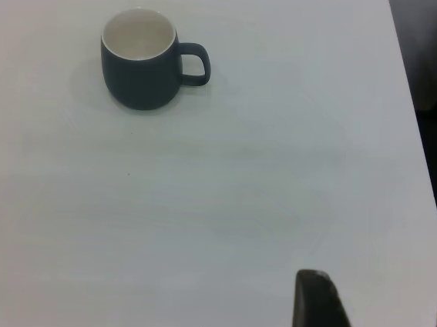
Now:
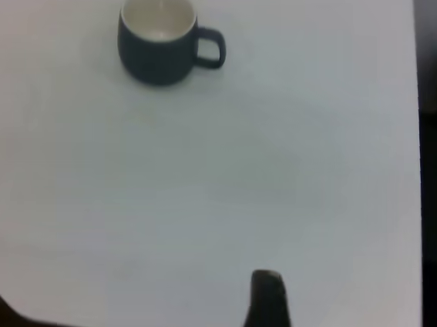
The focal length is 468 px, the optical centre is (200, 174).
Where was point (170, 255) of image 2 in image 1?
[181, 273]
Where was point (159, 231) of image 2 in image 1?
[167, 250]
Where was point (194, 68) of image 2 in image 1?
[181, 87]
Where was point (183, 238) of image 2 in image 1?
[192, 254]
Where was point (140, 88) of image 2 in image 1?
[130, 113]
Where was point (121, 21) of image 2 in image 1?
[103, 46]
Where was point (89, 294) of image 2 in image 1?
[101, 324]
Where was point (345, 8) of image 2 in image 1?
[322, 13]
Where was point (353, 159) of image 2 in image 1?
[355, 153]
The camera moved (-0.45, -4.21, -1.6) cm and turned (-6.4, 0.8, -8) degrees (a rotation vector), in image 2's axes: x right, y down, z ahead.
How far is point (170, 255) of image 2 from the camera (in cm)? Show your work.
Match in image 1: (181, 273)
Lens distortion: small
Corrected for the turn = (181, 273) rotated by (6.4, -0.8, 8) degrees = (165, 216)
Shift in y = 216 − 255 = -39 px
Pixels from centre = 216 − 174 = 42 px
Depth = (focal length × move down − pixels from centre × move ahead) / shift = (468 × (-4.21) − 42 × (-1.6)) / (-39) = (-1970.28 − (-67.2)) / (-39) = -1903.08 / (-39) = 48.8 cm
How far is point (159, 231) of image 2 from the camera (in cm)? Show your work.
Match in image 1: (167, 250)
Lens distortion: small
Corrected for the turn = (167, 250) rotated by (6.4, -0.8, 8) degrees = (154, 192)
Shift in y = 192 − 231 = -39 px
Pixels from centre = 192 − 174 = 18 px
Depth = (focal length × move down − pixels from centre × move ahead) / shift = (468 × (-4.21) − 18 × (-1.6)) / (-39) = (-1970.28 − (-28.8)) / (-39) = -1941.48 / (-39) = 49.8 cm
